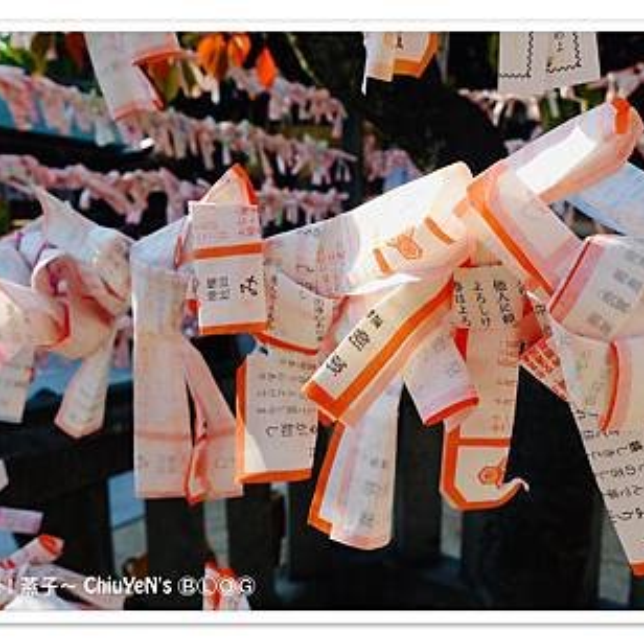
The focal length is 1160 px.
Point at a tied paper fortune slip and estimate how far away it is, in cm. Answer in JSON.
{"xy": [126, 67], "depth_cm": 58.9}
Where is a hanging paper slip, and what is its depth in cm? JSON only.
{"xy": [546, 61], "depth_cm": 51.4}
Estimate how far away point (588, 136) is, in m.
0.440
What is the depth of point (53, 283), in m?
0.558
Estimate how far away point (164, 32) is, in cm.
59.0
